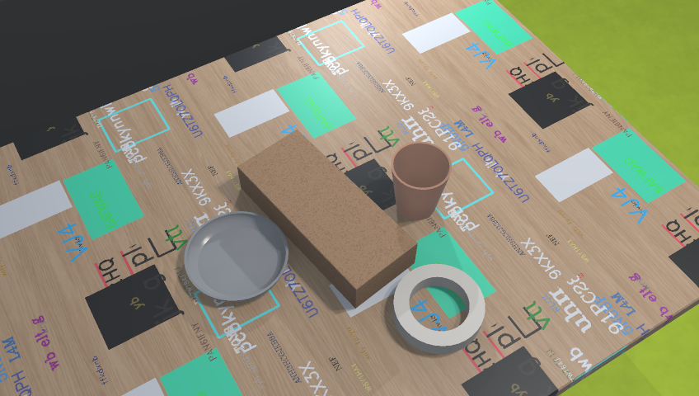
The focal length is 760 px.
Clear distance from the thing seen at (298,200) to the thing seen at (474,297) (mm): 14 millimetres
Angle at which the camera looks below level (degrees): 55°
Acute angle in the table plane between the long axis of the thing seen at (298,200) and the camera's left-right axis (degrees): 49°
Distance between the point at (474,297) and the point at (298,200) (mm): 260 millimetres
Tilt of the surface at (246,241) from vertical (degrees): 90°
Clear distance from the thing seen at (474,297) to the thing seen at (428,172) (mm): 81 millimetres
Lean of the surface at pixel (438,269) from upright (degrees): 90°
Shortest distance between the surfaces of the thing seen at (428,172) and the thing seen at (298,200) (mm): 33 millimetres
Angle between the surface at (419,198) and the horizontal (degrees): 82°
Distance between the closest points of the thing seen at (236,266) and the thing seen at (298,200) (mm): 5 millimetres
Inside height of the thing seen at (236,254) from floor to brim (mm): 16 millimetres
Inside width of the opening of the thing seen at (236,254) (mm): 130 millimetres
